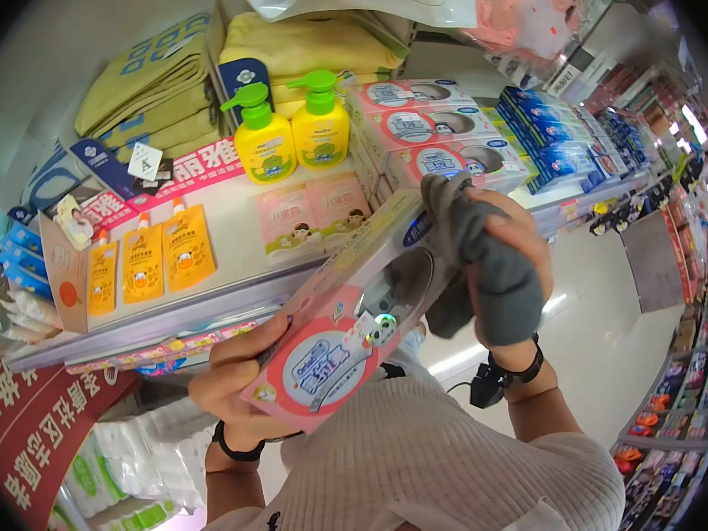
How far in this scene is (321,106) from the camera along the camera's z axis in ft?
0.834

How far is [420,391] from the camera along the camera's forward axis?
33.4cm

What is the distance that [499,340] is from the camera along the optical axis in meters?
0.128

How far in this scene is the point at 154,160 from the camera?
0.759 ft

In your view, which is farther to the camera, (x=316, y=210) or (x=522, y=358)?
(x=316, y=210)

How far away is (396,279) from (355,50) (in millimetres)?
243

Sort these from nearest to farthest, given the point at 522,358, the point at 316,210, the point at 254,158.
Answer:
the point at 522,358 < the point at 254,158 < the point at 316,210

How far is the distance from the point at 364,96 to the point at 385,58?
54 mm

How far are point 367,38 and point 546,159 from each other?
39.3 cm

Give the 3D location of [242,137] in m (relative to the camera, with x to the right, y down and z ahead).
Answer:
(-0.122, -0.141, 0.258)

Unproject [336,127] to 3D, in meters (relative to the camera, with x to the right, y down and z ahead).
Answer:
(-0.020, -0.158, 0.284)

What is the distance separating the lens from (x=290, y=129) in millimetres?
282

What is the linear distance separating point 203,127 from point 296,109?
0.362 feet

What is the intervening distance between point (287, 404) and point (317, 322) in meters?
0.050

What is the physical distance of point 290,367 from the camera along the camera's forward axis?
0.125 m

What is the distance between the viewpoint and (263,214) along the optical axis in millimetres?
317

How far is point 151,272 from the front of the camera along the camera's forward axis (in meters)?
0.290

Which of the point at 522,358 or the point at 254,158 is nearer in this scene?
the point at 522,358

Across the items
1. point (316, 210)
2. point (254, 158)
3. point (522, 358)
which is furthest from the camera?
point (316, 210)

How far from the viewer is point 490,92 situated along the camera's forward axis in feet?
1.729

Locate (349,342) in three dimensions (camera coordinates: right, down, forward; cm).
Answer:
(-0.2, 4.0, 13.9)

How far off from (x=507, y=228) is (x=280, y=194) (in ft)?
0.904
